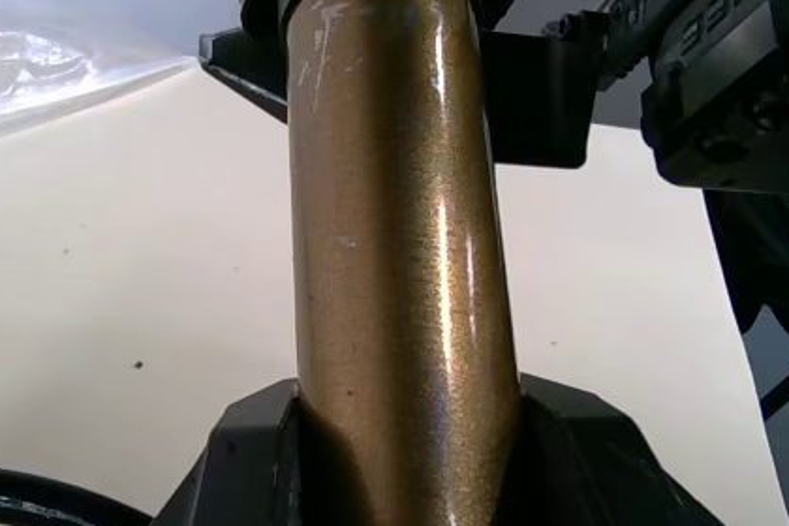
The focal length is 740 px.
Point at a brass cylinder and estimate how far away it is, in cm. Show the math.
Pixel: (410, 391)
Edges: (300, 374), (516, 367)
Size in the image = √((516 − 300)² + (374 − 367)²) = 216 px
True size ≈ 2.4 cm
Distance = focal length × true size / size in the image = 740 × 2.4 / 216 = 8.2 cm
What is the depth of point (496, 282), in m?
0.09
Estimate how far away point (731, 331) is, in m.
0.34
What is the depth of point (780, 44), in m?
0.09
